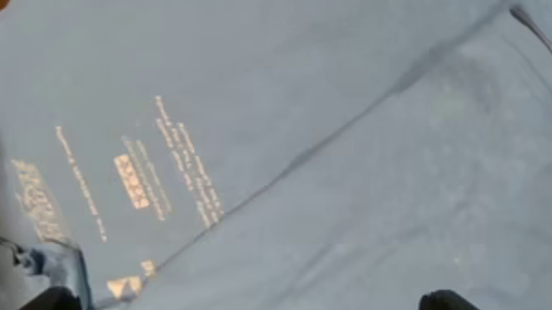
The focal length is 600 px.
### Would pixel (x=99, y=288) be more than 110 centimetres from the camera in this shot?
no

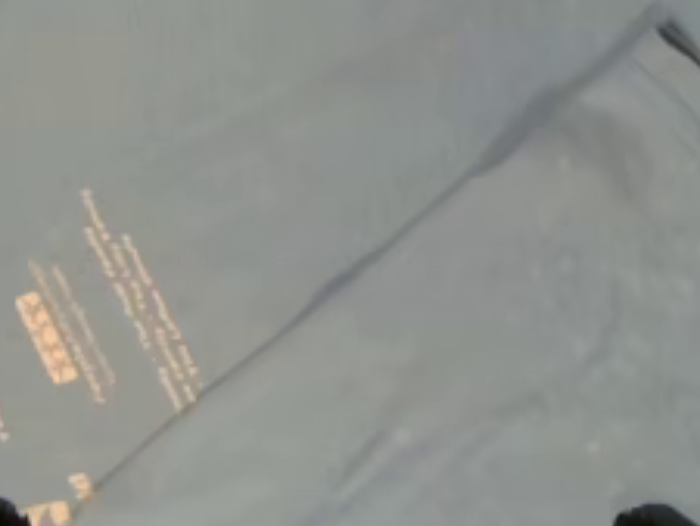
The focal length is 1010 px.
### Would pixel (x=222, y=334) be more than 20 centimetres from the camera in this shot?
yes

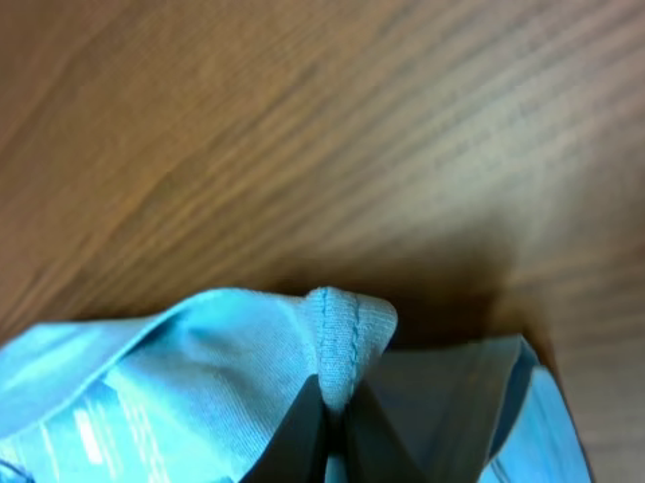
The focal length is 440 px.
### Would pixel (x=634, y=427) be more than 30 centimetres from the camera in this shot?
no

